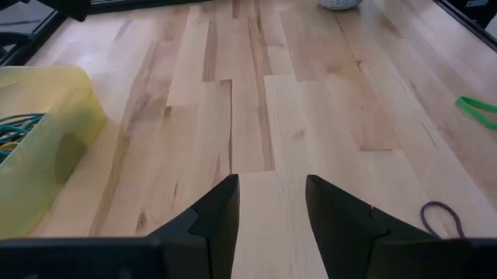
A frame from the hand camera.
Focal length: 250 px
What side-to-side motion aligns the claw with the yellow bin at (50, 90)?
25.7 centimetres left, approximately.

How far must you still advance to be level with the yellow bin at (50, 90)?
21.2 centimetres more.

